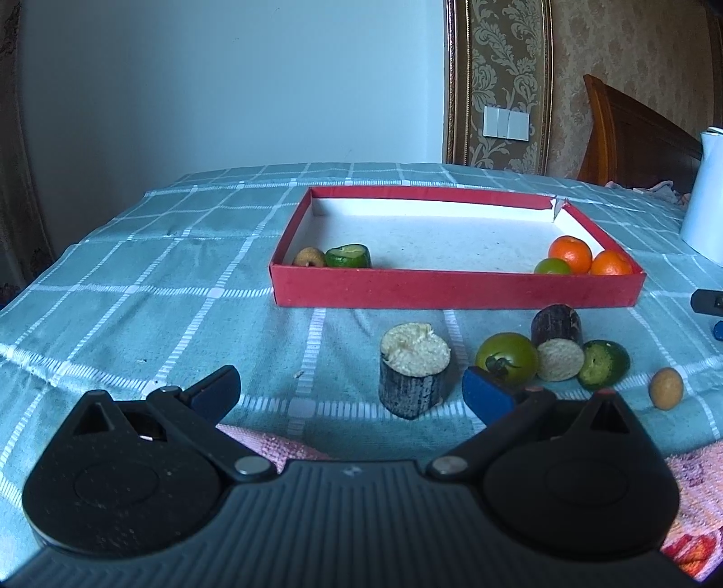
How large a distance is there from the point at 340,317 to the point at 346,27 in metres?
0.82

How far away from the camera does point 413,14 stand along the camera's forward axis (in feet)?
2.22

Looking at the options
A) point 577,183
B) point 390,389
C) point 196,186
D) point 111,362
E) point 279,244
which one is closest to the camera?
point 390,389

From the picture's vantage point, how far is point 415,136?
2.838ft

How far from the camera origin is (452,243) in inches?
12.54

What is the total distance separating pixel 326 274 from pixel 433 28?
0.86 m

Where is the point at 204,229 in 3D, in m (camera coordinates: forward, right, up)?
(0.360, -0.171, 0.067)

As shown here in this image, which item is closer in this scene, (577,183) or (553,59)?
(577,183)

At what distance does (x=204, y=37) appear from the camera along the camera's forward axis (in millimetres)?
612

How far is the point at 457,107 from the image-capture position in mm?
765

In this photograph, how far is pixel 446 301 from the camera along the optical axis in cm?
22.5

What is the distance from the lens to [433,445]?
5.57 inches

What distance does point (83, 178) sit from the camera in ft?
2.26

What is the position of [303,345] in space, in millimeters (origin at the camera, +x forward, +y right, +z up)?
(203, -29, -35)

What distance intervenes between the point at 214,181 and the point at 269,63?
0.38 m

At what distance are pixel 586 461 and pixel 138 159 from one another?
98.9 centimetres

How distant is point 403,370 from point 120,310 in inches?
9.03

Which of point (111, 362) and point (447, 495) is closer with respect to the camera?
point (447, 495)

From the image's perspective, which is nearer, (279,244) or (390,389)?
(390,389)

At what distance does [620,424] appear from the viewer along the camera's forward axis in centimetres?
6.5

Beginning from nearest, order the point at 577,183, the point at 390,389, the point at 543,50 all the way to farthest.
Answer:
the point at 390,389, the point at 577,183, the point at 543,50

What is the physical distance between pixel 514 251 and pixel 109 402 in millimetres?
336

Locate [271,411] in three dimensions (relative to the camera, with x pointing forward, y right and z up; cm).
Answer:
(15.9, -4.0, -6.2)
